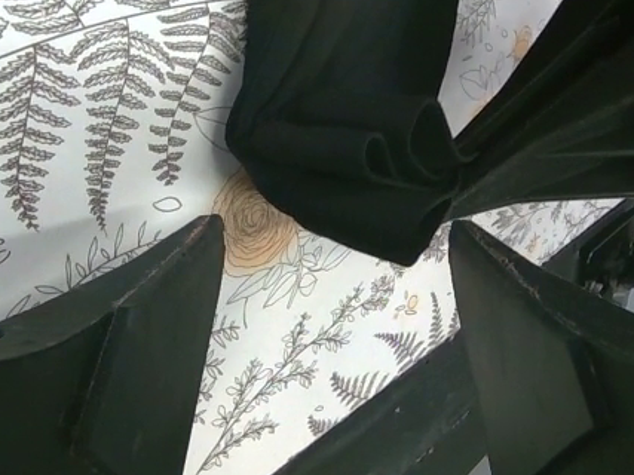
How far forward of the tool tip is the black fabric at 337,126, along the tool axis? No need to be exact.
3 cm
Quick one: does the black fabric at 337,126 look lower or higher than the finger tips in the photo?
higher
